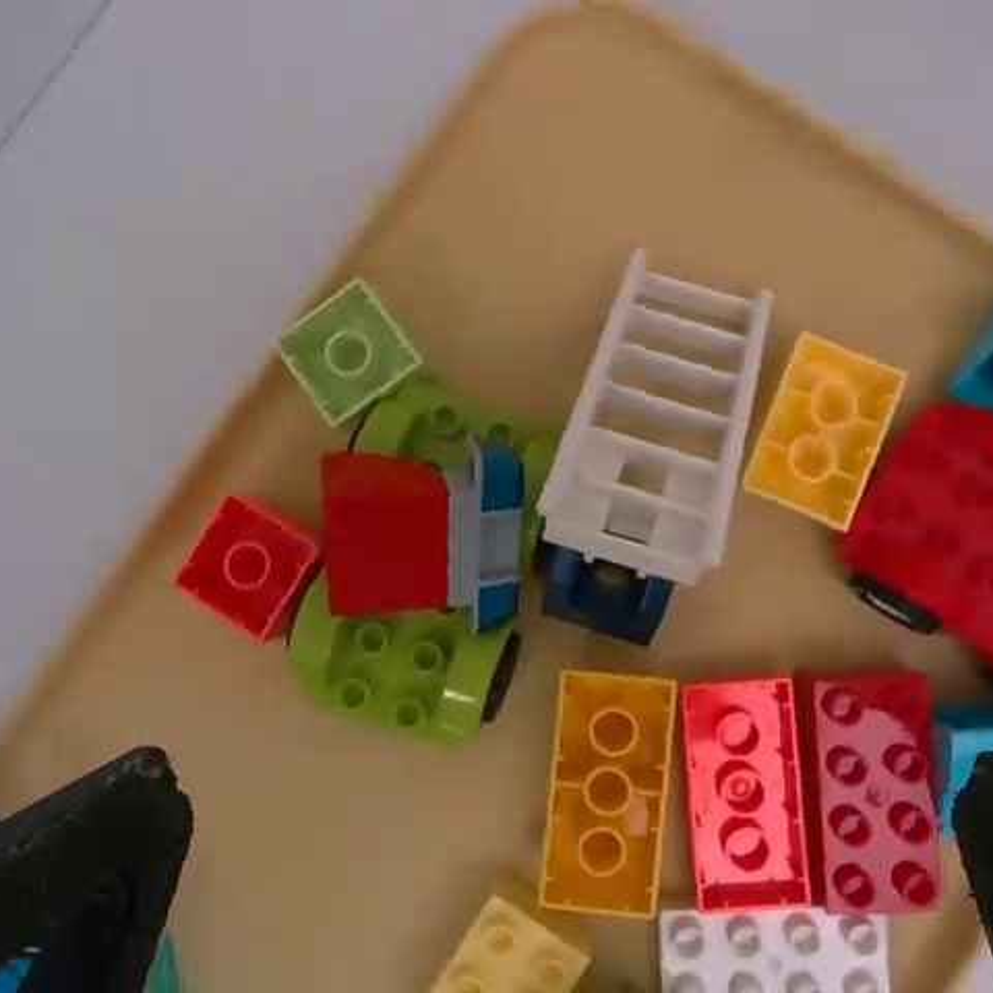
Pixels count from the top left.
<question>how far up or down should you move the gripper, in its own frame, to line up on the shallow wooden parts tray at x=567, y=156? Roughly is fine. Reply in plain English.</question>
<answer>For the arm to point straight at the shallow wooden parts tray at x=567, y=156, its up/down shift in the gripper frame is 0.06 m up.</answer>
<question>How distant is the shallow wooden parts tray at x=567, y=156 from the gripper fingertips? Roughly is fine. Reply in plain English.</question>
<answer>The gap between the jaw tips and the shallow wooden parts tray is about 0.22 m.</answer>
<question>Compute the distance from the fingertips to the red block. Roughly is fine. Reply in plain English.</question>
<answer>The red block is located 0.15 m from the end effector's fingertips.</answer>
